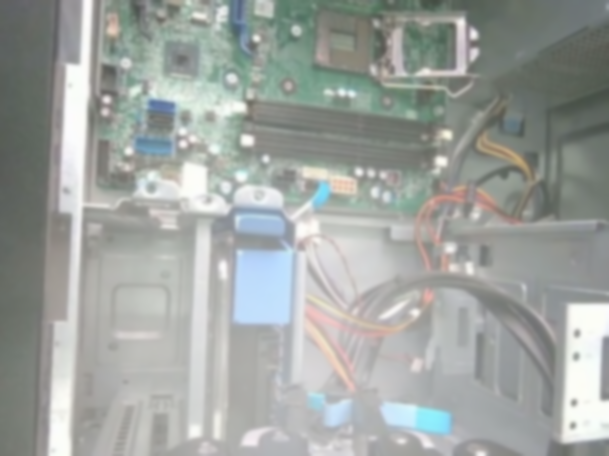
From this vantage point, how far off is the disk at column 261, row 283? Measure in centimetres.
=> It's 15.8 cm away.
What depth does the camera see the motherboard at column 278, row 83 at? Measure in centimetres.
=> Depth: 31.0 cm.
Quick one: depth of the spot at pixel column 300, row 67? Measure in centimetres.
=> Close to 31.5 cm.
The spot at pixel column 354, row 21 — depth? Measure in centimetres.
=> About 32.7 cm from the camera.
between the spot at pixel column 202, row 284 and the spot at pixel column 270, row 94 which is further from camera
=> The farther one is the spot at pixel column 270, row 94.
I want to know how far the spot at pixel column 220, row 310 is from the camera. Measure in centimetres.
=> 16.0 cm, roughly.
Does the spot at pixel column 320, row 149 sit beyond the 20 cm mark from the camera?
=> yes
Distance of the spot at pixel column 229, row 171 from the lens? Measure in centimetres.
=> 29.7 cm, roughly.
